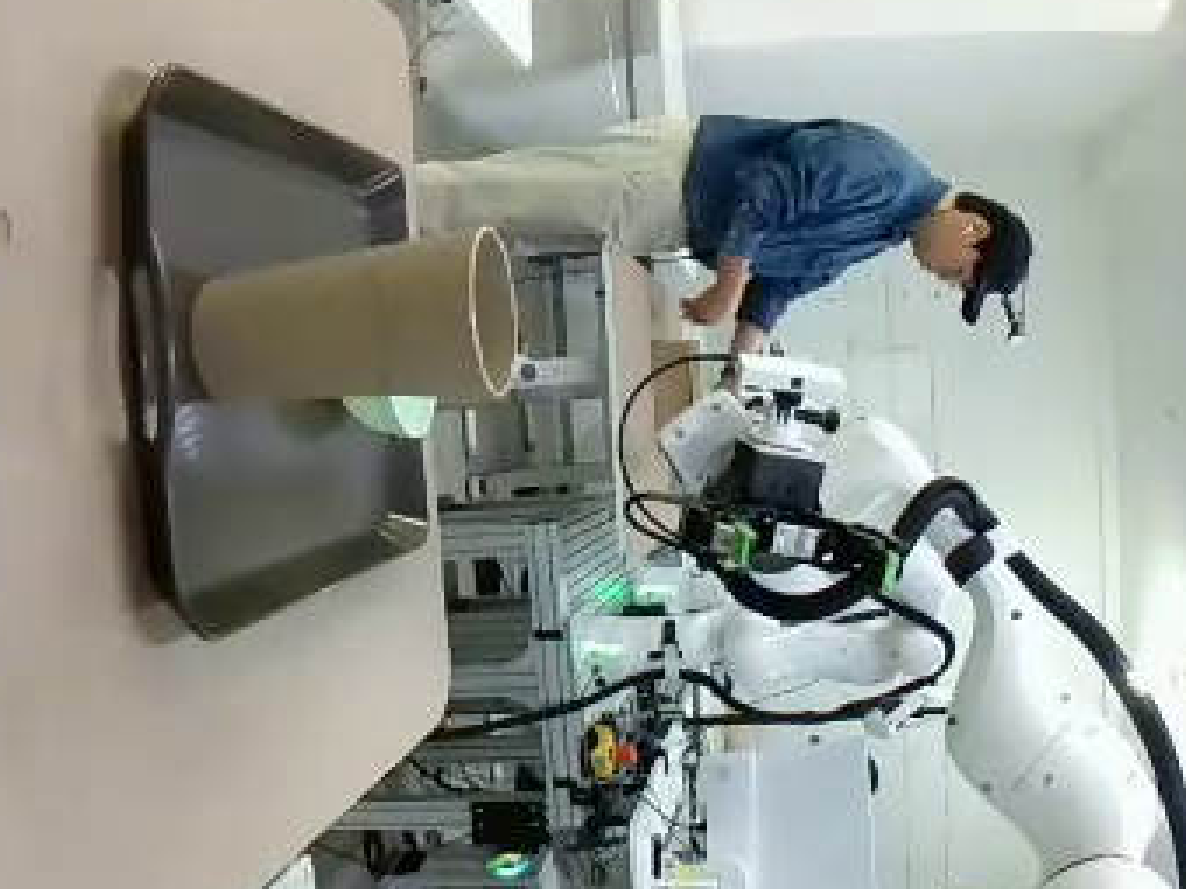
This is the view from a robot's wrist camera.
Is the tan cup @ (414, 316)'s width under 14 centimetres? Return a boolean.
True
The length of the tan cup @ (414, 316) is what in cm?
Approximately 17.2 centimetres
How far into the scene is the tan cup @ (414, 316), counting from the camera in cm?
Approximately 59.3 centimetres
